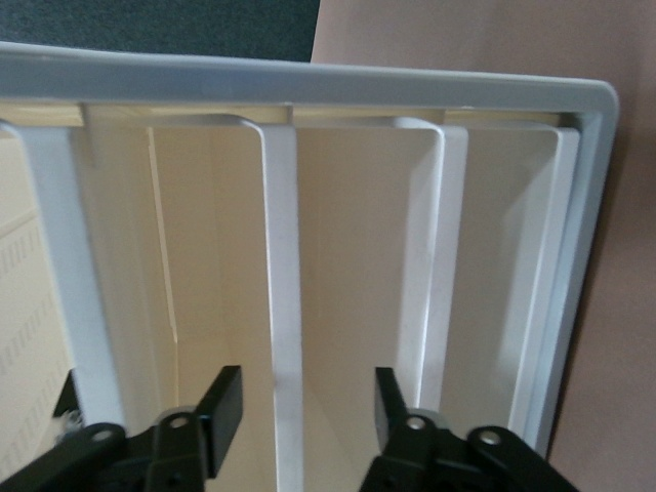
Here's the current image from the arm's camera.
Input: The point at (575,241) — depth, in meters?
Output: Approx. 0.190 m
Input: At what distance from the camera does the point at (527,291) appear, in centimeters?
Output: Approx. 20.5 cm
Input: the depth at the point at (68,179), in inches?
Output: Approx. 4.4 in
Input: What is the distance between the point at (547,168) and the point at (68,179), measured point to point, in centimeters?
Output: Approx. 19.4 cm
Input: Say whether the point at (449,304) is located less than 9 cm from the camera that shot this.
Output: No
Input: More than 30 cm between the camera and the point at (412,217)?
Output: No
